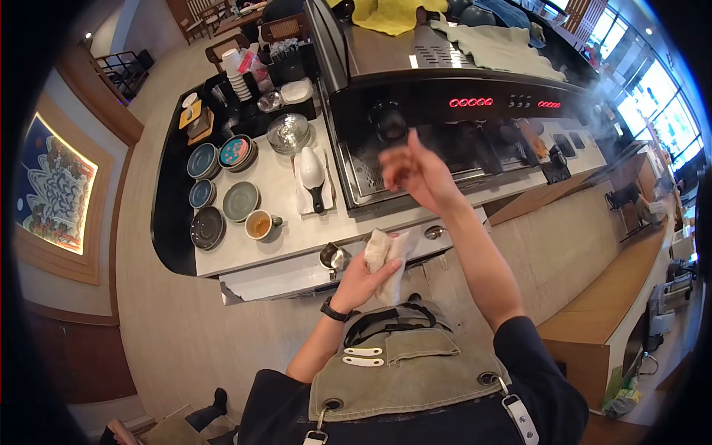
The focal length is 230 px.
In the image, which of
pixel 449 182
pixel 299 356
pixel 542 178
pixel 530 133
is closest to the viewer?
pixel 449 182

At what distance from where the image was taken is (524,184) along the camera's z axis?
0.72 meters

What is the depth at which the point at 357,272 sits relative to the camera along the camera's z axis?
0.39 meters

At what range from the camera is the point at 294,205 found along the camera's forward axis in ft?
2.25

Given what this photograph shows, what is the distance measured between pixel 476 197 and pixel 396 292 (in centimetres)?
45.5

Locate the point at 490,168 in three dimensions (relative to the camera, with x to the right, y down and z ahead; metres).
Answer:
(0.346, -0.153, 0.551)

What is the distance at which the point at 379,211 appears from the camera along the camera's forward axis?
0.68 meters

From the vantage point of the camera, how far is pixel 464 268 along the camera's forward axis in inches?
14.24

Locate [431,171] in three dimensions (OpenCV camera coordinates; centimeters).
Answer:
(9.5, -7.6, 31.3)

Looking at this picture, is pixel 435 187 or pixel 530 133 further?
pixel 530 133

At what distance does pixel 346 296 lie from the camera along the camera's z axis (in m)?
0.39

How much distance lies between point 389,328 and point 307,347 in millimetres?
183

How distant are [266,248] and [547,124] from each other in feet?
4.41

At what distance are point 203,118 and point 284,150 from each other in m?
0.39

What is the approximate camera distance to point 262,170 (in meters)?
0.72

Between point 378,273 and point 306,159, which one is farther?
point 306,159

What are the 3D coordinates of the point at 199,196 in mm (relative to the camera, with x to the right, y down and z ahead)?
(-597, -101, 659)

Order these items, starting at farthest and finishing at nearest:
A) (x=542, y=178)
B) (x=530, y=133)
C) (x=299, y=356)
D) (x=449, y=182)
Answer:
1. (x=542, y=178)
2. (x=530, y=133)
3. (x=299, y=356)
4. (x=449, y=182)

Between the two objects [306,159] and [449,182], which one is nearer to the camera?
[449,182]

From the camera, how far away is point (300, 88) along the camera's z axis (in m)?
0.66

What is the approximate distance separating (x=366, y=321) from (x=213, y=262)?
0.53m

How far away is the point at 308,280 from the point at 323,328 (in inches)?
12.77

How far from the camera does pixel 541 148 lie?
0.57 m
